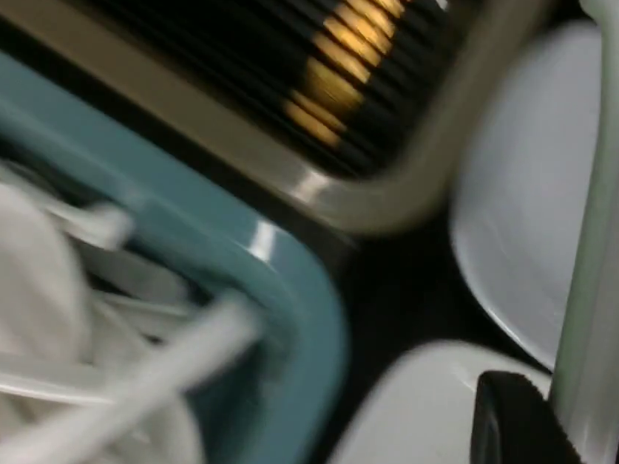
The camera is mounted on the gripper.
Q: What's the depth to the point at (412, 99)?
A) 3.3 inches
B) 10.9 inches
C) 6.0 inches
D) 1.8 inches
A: B
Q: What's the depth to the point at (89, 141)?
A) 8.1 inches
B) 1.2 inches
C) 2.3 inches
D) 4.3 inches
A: A
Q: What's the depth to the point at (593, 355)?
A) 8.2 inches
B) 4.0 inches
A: B
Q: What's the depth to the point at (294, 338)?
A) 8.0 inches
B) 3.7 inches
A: A
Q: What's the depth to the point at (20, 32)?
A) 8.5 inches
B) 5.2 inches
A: A
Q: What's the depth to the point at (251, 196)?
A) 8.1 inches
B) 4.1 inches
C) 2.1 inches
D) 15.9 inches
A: A
